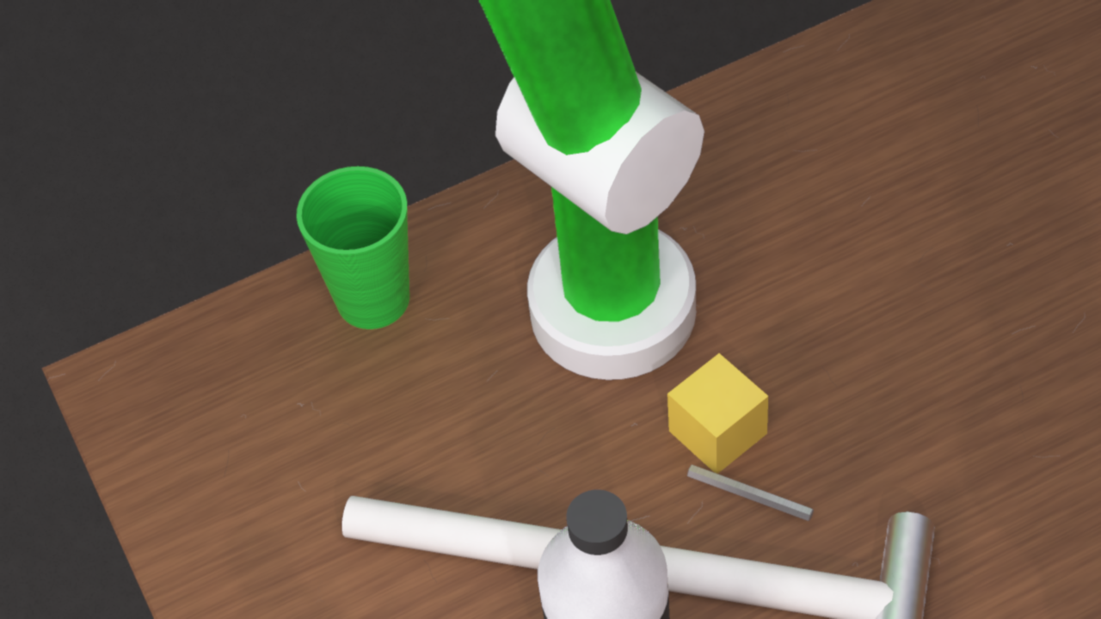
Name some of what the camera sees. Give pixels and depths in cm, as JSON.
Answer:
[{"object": "block", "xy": [717, 413], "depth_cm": 122.3}]

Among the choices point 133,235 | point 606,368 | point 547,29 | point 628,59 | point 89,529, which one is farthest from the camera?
point 133,235

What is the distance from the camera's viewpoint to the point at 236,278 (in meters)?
2.327

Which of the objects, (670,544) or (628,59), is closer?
(628,59)

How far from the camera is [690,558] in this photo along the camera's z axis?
3.896ft

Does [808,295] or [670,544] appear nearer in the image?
[670,544]

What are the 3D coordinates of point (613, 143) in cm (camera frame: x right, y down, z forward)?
(3.5, -9.1, 112.5)

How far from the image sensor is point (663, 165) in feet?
3.799

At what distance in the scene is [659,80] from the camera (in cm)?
245.5

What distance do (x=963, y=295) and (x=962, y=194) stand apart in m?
0.082

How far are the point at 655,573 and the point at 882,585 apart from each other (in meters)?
0.184

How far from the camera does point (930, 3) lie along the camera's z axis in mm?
1458

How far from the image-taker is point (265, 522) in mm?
1251

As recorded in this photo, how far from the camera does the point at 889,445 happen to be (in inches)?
49.25

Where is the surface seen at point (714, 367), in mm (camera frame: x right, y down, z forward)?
(99, 35, 1242)

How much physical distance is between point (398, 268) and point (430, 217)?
0.100m

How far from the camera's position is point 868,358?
50.74 inches

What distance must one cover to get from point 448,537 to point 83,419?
0.262 meters
